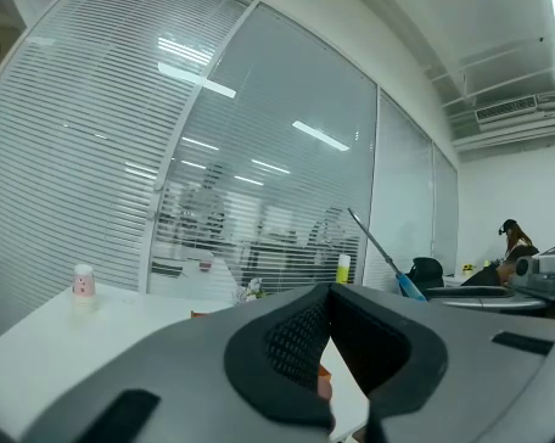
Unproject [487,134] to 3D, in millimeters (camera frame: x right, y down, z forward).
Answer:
(2886, -1178, 1330)

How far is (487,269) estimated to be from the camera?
59.9 centimetres

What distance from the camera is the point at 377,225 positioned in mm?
1077

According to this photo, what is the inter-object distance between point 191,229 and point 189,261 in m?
0.115

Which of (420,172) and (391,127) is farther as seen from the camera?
(420,172)

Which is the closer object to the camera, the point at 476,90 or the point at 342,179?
the point at 342,179

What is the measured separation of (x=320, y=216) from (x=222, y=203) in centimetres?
46.7

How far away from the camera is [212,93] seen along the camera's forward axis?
25.99 inches

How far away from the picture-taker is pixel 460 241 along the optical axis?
1.871 meters

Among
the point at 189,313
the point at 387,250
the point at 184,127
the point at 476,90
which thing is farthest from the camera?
the point at 476,90

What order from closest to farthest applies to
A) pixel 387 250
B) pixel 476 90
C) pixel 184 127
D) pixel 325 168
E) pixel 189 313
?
1. pixel 189 313
2. pixel 184 127
3. pixel 325 168
4. pixel 387 250
5. pixel 476 90

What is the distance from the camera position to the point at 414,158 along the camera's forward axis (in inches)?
50.93

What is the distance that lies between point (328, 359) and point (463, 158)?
3501 mm

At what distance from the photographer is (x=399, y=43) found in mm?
1239

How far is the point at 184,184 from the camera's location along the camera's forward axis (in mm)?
657

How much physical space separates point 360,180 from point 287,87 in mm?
674

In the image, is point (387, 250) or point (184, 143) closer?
point (184, 143)

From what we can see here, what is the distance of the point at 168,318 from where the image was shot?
0.500 metres

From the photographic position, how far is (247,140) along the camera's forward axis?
74.0 centimetres

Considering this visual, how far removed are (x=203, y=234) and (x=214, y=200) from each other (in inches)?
5.22

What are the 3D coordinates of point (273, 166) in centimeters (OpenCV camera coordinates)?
(-2.4, -24.1, 79.0)

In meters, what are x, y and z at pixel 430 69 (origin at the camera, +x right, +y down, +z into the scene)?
(1.958, -2.055, 1.410)

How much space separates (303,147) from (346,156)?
0.288 metres
